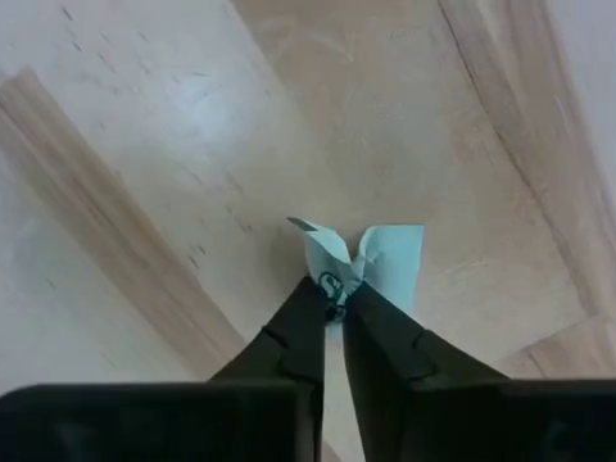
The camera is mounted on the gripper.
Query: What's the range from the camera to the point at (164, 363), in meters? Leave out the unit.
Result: 0.119
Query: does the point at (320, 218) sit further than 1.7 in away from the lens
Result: yes
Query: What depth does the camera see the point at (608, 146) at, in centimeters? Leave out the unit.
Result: 10.3
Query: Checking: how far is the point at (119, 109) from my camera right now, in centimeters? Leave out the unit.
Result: 8.9
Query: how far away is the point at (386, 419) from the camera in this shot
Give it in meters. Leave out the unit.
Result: 0.069
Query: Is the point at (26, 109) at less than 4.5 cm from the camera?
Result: no
